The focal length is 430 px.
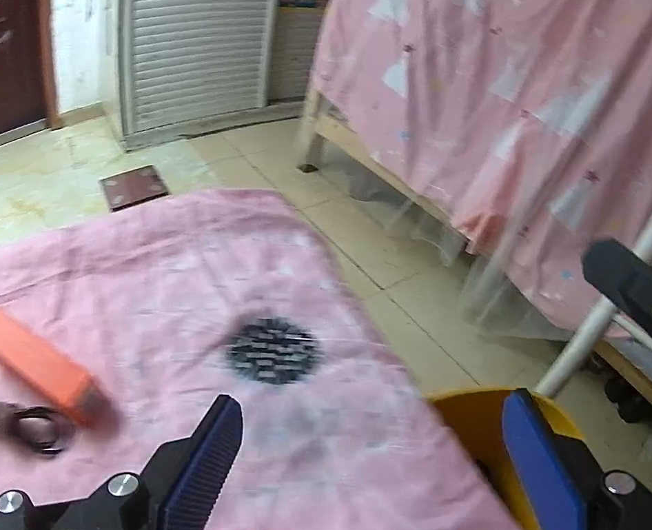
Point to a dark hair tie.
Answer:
(16, 418)

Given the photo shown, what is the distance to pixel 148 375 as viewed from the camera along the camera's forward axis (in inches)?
8.41

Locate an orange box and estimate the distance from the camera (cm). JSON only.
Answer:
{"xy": [32, 360], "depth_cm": 18.1}

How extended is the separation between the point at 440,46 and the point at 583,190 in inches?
24.88

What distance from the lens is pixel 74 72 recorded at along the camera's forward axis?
1889mm

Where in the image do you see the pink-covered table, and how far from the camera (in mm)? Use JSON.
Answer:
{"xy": [159, 304], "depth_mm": 250}

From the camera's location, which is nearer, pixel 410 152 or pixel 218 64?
pixel 410 152

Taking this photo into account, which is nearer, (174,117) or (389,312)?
(389,312)

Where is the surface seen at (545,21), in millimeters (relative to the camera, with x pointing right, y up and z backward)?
(585, 696, -921)

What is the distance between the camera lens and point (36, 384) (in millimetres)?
174

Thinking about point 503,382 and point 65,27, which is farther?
point 65,27

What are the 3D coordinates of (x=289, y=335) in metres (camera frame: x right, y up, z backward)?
(-0.022, -0.042, -0.250)

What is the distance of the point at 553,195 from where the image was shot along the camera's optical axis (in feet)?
3.30

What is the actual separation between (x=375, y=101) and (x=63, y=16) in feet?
5.79

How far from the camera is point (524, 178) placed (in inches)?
40.94

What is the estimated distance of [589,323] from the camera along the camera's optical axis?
461mm

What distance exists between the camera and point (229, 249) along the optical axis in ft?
0.97

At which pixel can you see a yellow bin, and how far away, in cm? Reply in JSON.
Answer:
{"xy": [480, 414], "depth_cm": 38.1}

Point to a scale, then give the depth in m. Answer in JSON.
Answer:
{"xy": [135, 185], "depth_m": 1.652}

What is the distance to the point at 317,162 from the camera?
73.58 inches

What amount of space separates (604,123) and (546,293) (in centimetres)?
50.3

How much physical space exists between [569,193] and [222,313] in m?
1.03
